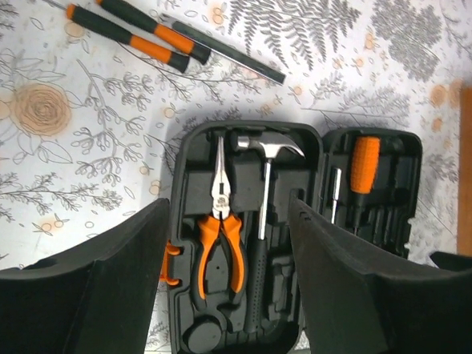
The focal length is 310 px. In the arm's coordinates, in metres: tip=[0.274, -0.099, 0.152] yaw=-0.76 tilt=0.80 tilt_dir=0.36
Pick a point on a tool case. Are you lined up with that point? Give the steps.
Tool case: pixel (207, 325)
Where the gripper would land if lowered straight down: (164, 161)
Error right in the image: about 0.030 m
Error up in the image: about -0.158 m
Image right, in the arm's axes = (cos(yaw), sin(yaw)) = (cos(-0.76), sin(-0.76)) = (0.725, -0.689)
Image up, in the arm's axes = (-sin(yaw), cos(yaw)) = (0.689, 0.725)
Move = error right * image right + error up * image up = 0.030 * (0.725, -0.689) + (-0.158) * (0.689, 0.725) = (-0.087, -0.135) m
New position = tip + move = (0.274, -0.099) + (-0.087, -0.135) = (0.187, -0.234) m
Distance to move = sqrt((-0.087)^2 + (-0.135)^2) = 0.161 m
Lined up (within 0.02 m)? 0.161 >= 0.02, so no
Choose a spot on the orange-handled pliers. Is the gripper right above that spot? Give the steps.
Orange-handled pliers: pixel (223, 221)
Where the gripper would land if lowered straight down: (164, 161)
Error right in the image: about 0.046 m
Error up in the image: about -0.054 m
Image right, in the arm's axes = (cos(yaw), sin(yaw)) = (cos(-0.76), sin(-0.76)) = (0.725, -0.689)
Image up, in the arm's axes = (-sin(yaw), cos(yaw)) = (0.689, 0.725)
Move = error right * image right + error up * image up = 0.046 * (0.725, -0.689) + (-0.054) * (0.689, 0.725) = (-0.004, -0.071) m
New position = tip + move = (0.274, -0.099) + (-0.004, -0.071) = (0.270, -0.170) m
Distance to move = sqrt((-0.004)^2 + (-0.071)^2) = 0.071 m
Lined up (within 0.02 m)? 0.071 >= 0.02, so no
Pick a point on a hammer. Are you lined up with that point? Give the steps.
Hammer: pixel (270, 142)
Where the gripper would land if lowered straight down: (164, 161)
Error right in the image: about 0.091 m
Error up in the image: about 0.016 m
Image right, in the arm's axes = (cos(yaw), sin(yaw)) = (cos(-0.76), sin(-0.76)) = (0.725, -0.689)
Image up, in the arm's axes = (-sin(yaw), cos(yaw)) = (0.689, 0.725)
Move = error right * image right + error up * image up = 0.091 * (0.725, -0.689) + 0.016 * (0.689, 0.725) = (0.077, -0.051) m
New position = tip + move = (0.274, -0.099) + (0.077, -0.051) = (0.351, -0.150) m
Distance to move = sqrt(0.077^2 + (-0.051)^2) = 0.092 m
Lined up (within 0.02 m)? 0.092 >= 0.02, so no
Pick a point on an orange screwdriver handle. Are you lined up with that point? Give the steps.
Orange screwdriver handle: pixel (365, 163)
Where the gripper would land if lowered straight down: (164, 161)
Error right in the image: about 0.208 m
Error up in the image: about -0.012 m
Image right, in the arm's axes = (cos(yaw), sin(yaw)) = (cos(-0.76), sin(-0.76)) = (0.725, -0.689)
Image up, in the arm's axes = (-sin(yaw), cos(yaw)) = (0.689, 0.725)
Move = error right * image right + error up * image up = 0.208 * (0.725, -0.689) + (-0.012) * (0.689, 0.725) = (0.143, -0.152) m
New position = tip + move = (0.274, -0.099) + (0.143, -0.152) = (0.417, -0.251) m
Distance to move = sqrt(0.143^2 + (-0.152)^2) = 0.209 m
Lined up (within 0.02 m)? 0.209 >= 0.02, so no
